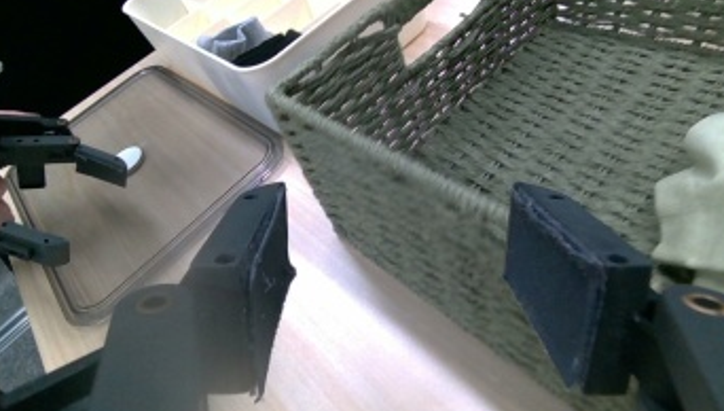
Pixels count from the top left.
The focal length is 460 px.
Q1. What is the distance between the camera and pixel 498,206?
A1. 146 mm

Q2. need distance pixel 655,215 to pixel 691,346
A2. 225 mm

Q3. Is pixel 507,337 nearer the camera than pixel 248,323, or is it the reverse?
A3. pixel 248,323

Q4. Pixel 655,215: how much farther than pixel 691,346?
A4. 191 mm

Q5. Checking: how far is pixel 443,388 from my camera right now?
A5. 231 mm

